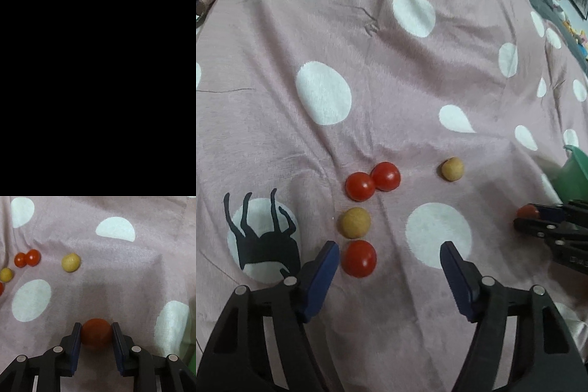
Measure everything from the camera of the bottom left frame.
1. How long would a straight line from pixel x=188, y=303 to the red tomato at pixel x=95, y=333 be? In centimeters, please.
roughly 11.6 cm
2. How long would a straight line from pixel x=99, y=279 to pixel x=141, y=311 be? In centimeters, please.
roughly 6.9 cm
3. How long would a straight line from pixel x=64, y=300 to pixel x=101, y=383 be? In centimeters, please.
roughly 10.8 cm
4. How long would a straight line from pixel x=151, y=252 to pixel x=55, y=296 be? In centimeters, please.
roughly 14.3 cm
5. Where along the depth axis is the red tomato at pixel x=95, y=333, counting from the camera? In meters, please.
roughly 0.102 m
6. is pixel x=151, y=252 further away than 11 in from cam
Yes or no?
no
